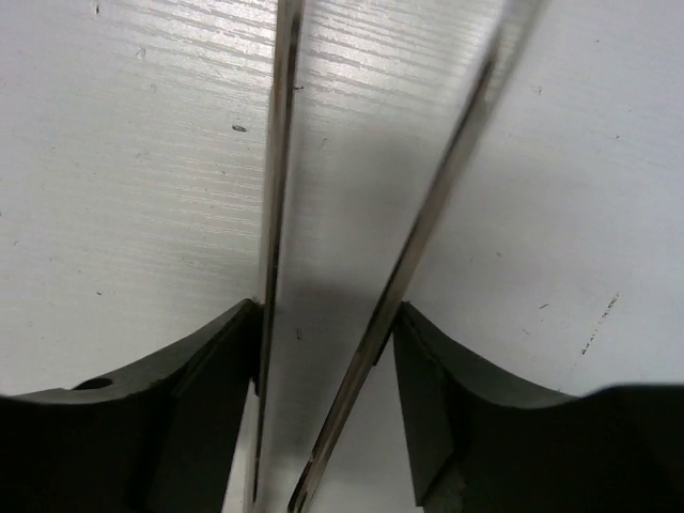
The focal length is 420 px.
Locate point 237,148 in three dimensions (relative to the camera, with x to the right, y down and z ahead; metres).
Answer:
(-0.033, -0.037, 0.133)

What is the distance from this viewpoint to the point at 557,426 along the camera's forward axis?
0.044 metres

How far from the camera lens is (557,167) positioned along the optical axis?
135mm

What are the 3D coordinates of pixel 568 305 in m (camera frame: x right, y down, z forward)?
(0.081, 0.015, 0.150)

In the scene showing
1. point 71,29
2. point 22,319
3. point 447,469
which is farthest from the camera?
point 22,319

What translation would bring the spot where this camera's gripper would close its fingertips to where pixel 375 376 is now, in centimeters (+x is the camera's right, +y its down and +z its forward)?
(1.9, 2.7, 1.0)

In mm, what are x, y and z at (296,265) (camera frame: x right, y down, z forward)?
(-16, 1, 145)

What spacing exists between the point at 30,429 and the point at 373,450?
0.477 feet

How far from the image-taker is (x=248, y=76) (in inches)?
4.98

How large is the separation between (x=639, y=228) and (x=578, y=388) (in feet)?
0.212

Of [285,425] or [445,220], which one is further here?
[285,425]

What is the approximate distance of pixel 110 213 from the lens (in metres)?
0.139

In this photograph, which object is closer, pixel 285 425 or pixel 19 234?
pixel 19 234

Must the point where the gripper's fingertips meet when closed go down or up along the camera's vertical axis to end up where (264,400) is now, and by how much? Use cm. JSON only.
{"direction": "down", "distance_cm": 3.7}

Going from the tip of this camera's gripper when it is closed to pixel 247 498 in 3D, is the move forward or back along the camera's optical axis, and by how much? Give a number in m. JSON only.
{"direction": "forward", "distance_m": 0.029}

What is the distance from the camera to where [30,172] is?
0.443ft

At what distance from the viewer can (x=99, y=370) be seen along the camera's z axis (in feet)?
0.519

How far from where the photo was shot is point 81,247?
143 mm

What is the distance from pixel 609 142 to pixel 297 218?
0.339 feet

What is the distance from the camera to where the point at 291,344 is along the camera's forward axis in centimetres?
15.5

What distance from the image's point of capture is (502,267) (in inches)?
5.72

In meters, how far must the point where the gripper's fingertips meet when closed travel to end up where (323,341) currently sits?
0.013

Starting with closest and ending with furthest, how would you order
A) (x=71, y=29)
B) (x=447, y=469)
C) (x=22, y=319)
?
(x=447, y=469) < (x=71, y=29) < (x=22, y=319)

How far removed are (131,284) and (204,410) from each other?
73 mm

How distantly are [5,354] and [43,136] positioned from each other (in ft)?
0.278

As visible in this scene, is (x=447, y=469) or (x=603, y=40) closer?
(x=447, y=469)
